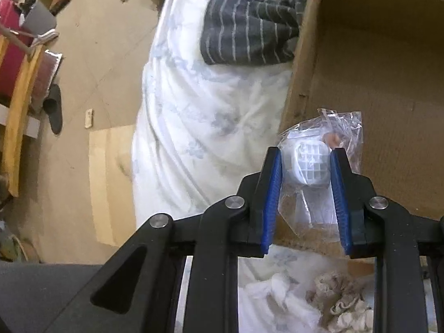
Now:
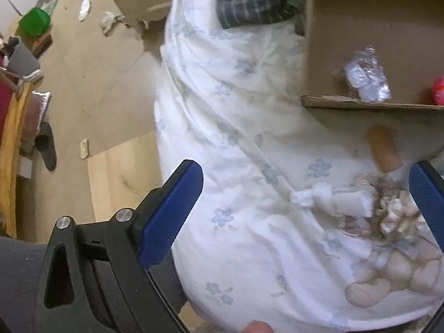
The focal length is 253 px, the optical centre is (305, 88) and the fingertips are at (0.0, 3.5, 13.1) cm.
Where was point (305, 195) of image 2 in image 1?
[261, 288]
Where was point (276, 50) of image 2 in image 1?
[263, 108]
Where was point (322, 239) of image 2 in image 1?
[271, 322]
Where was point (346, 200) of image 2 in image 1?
[296, 310]
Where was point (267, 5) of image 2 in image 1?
[262, 42]
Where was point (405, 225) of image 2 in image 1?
out of view
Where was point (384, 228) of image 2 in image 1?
[330, 329]
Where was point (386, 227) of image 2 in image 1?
[332, 328]
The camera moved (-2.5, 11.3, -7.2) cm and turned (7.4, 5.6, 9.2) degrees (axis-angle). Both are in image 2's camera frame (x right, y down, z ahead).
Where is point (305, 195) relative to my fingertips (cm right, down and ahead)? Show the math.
Match in image 1: (261, 288)
Lens distortion: too large to triangulate
Estimated depth ≈ 22.9 cm
Right of the camera ≈ 0.0 cm
Down from the camera ≈ 10.4 cm
From the fingertips = (right, down, depth) − fingertips = (0.0, 10.4, 22.9) − (0.0, 3.5, 13.1) = (0.0, 6.9, 9.8) cm
Between the fingers? no
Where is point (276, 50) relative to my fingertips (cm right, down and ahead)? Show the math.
Match in image 1: (263, 108)
Lens distortion: small
Corrected for the turn = (263, 108) rotated by (-7.4, -5.6, -9.2) degrees = (243, 151)
Parallax in y = 151 − 50 = 101 px
Pixels from centre = 151 − 88 = 63 px
Depth = (focal length × move down − pixels from centre × move ahead) / parallax = (253 × 11.3 − 63 × (-7.2)) / 101 = (2858.9 − (-453.6)) / 101 = 3312.5 / 101 = 32.8 cm
Right of the camera = (x − centre x) × depth / focal length = (276 − 305) × 32.8 / 253 = -3.8 cm
Down from the camera = (y − centre y) × depth / focal length = (50 − 88) × 32.8 / 253 = -4.9 cm
From the fingertips = (right, down, depth) − fingertips = (-3.8, -4.9, 32.8) − (0.0, 3.5, 13.1) = (-3.8, -8.4, 19.7) cm
Between the fingers? no
